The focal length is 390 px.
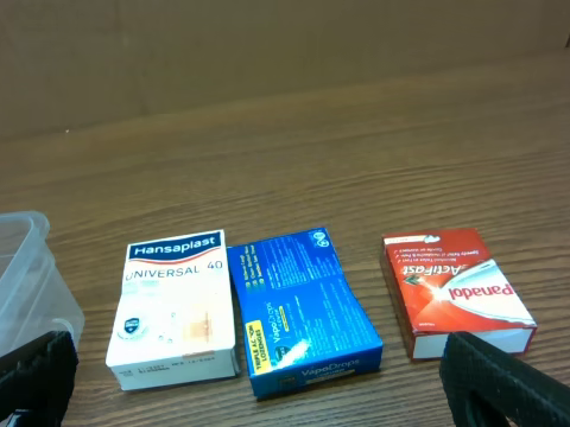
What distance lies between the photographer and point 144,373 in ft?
0.771

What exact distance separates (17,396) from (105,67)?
558mm

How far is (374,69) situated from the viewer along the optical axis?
59.7cm

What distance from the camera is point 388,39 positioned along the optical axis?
57.1cm

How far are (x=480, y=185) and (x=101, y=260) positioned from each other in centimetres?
36.8

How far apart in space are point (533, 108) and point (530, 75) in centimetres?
11.0

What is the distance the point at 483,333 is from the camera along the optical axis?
0.235 metres

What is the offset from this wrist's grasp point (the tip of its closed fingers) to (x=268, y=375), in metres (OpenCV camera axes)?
(-0.001, 0.060, 0.129)

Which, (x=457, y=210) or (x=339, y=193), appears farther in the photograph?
(x=339, y=193)

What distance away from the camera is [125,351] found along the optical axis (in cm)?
23.2

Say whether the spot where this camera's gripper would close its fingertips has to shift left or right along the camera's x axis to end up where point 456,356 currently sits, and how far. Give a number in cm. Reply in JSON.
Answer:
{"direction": "right", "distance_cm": 4.7}

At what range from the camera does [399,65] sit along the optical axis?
60.0cm

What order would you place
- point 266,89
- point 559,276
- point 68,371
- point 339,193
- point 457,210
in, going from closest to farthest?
point 68,371 < point 559,276 < point 457,210 < point 339,193 < point 266,89

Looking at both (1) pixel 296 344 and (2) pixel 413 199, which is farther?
(2) pixel 413 199

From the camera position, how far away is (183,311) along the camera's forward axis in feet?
0.826

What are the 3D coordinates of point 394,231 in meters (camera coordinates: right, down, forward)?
(0.095, 0.016, 0.346)

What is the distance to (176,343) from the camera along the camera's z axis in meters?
0.235

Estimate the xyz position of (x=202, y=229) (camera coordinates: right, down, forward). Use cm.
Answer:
(-8.0, 1.5, 36.8)

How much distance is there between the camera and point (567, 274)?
29.9cm

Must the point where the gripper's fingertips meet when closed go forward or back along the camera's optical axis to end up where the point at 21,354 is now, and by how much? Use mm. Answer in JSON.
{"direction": "back", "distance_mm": 20}

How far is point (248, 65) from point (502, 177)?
363 millimetres

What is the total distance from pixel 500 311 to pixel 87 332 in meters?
0.287

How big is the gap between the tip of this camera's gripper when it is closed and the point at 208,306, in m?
0.168

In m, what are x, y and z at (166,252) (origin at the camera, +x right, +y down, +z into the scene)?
(-0.092, 0.030, 0.294)

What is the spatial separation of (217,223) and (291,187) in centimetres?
8.8

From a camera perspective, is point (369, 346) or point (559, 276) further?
point (559, 276)

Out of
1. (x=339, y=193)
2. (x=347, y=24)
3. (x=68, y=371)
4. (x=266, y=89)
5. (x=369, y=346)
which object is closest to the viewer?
(x=68, y=371)
